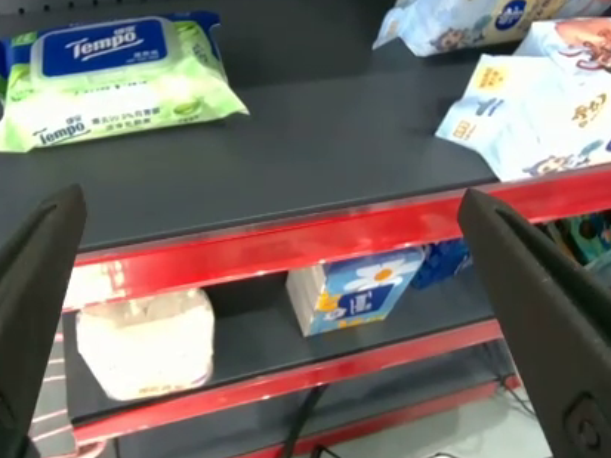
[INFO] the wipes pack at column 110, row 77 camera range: 35.1 cm
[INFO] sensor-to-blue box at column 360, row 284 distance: 64.7 cm
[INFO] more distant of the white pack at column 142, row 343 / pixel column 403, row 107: The white pack at column 142, row 343
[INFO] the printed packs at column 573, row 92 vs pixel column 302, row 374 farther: Pixel column 302, row 374
